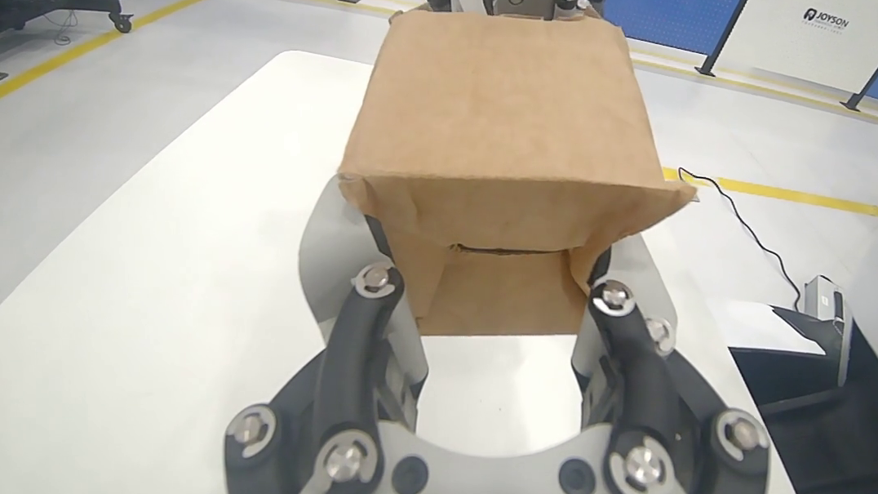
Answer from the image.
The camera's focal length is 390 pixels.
To grasp the carton at x=498, y=123, the gripper must open about 7.7 centimeters.
The carton at x=498, y=123 appears at a camera distance of 10.0 centimeters.
